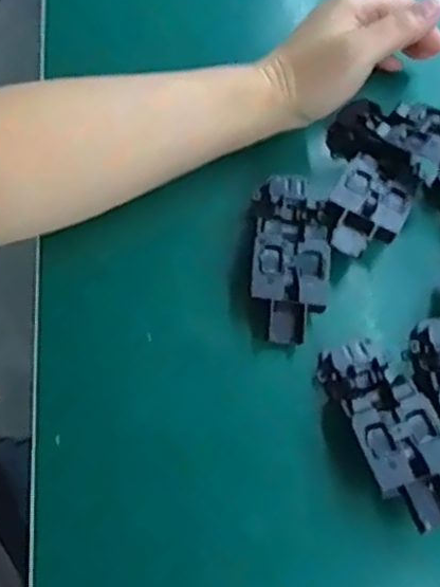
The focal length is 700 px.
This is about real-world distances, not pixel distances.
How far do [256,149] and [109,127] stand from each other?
0.364ft

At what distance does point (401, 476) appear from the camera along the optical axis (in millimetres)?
363

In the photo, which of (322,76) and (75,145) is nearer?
(75,145)

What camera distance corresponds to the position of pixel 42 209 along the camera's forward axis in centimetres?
37.4

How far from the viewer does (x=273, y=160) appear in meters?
0.44

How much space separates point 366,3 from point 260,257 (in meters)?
0.17

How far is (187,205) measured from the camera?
42.1 cm

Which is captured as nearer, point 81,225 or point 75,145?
point 75,145

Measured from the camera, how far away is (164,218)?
0.42 meters

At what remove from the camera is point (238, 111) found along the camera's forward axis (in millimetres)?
403

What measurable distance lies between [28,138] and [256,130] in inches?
5.71

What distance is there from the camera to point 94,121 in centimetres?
35.5

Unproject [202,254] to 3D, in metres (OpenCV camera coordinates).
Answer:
(-0.011, -0.024, 0.417)

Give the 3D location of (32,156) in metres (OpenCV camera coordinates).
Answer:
(-0.095, -0.070, 0.344)

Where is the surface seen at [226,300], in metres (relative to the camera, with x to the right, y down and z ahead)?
(0.003, 0.003, 0.414)

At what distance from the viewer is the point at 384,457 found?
36.9 cm

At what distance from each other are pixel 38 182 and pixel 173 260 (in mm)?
98

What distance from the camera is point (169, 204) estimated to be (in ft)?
1.38

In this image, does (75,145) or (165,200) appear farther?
(165,200)

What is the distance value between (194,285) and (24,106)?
141mm

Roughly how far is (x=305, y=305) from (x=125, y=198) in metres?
0.12
